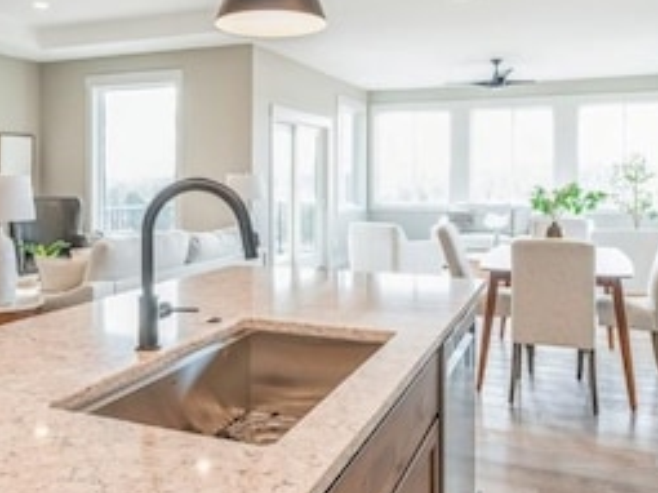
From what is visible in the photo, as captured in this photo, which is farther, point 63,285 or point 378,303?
point 63,285

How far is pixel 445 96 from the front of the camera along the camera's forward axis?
10.1m

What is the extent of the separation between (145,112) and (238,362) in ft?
20.0

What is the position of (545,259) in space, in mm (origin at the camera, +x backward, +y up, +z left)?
(-3885, -47, -1151)

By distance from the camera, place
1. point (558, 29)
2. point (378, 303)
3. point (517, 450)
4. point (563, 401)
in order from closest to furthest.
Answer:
point (378, 303) → point (517, 450) → point (563, 401) → point (558, 29)

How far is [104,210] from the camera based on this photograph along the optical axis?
761cm

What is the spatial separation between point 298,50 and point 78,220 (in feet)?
9.68

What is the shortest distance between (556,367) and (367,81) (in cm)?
568

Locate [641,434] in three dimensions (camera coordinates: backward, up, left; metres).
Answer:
(-3.62, -0.89, -1.50)

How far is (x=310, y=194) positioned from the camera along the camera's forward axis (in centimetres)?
861

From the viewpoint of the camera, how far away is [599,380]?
4.52 m

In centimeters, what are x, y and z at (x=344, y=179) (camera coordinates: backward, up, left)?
(-988, 99, -19)

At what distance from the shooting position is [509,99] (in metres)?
9.86

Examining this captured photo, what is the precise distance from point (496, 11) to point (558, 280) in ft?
8.90

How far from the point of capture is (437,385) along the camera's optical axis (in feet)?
5.96

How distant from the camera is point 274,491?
912mm

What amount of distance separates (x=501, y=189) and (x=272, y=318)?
8574 mm

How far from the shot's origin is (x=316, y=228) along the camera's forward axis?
882 cm

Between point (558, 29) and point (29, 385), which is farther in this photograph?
point (558, 29)

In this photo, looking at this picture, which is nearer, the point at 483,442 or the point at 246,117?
the point at 483,442

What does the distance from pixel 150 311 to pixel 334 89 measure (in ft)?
25.5

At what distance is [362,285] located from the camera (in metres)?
2.47

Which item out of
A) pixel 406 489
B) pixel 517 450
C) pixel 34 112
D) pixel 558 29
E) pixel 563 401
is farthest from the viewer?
pixel 34 112
